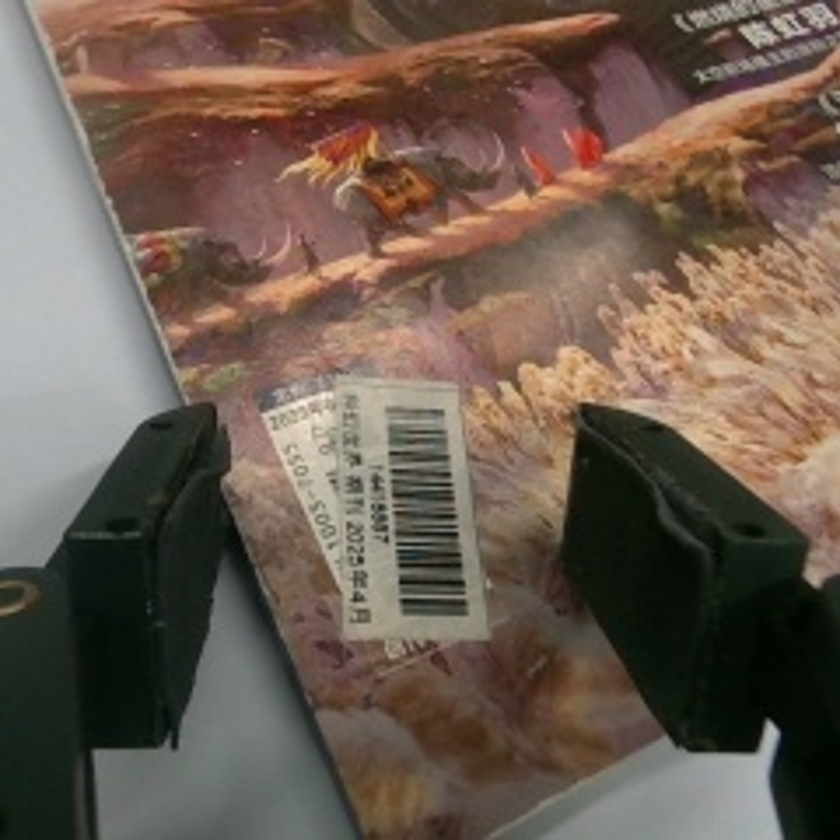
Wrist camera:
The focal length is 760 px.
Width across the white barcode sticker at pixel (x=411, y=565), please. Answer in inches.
0.7 inches
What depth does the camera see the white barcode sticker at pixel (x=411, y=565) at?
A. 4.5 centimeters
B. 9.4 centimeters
B
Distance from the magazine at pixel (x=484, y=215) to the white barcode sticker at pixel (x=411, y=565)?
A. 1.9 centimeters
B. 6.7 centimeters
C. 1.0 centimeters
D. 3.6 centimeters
B
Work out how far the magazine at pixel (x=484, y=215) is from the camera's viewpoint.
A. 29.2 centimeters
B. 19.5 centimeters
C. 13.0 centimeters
C
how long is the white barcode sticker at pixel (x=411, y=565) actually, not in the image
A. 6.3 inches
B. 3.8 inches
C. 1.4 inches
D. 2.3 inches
C
